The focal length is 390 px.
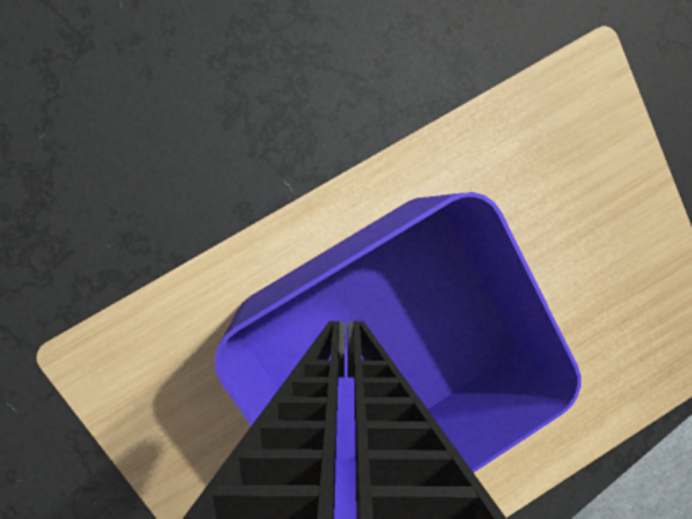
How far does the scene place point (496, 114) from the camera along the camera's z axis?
260 millimetres

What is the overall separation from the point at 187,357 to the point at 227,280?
5.6 cm

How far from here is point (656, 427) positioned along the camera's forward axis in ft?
1.012

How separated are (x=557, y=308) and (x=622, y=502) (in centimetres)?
119.8

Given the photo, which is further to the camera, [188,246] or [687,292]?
[687,292]

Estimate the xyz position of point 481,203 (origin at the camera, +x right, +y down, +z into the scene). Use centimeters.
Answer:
(6.9, -2.8, 20.0)

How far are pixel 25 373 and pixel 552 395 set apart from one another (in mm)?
313

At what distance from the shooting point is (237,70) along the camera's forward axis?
0.771 ft

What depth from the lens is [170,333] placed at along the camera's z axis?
24.7 cm

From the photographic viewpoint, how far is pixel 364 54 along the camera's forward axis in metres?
0.244

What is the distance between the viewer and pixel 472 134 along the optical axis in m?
0.259

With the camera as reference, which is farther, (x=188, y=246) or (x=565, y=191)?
(x=565, y=191)

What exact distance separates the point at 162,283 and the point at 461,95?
0.224m

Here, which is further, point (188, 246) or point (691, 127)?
point (691, 127)

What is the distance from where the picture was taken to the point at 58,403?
0.243 meters

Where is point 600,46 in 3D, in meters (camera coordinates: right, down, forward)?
(0.171, -0.143, 0.265)

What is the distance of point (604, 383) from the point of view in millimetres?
296
